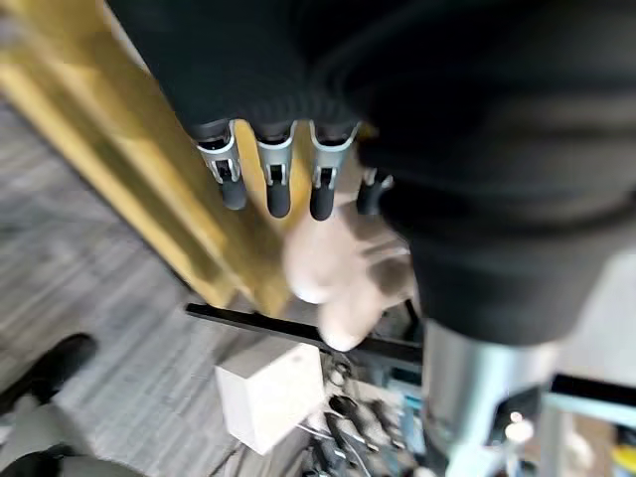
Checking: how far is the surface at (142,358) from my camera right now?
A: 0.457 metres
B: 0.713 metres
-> B
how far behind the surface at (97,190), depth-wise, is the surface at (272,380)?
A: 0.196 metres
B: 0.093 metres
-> A
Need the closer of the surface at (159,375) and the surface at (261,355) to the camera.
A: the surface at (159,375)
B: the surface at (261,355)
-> A
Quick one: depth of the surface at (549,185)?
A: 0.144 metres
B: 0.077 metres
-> B
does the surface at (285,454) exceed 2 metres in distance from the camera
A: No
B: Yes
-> A
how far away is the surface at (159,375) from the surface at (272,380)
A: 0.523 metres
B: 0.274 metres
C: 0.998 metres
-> B
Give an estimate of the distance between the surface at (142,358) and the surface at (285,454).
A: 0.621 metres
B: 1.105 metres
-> A
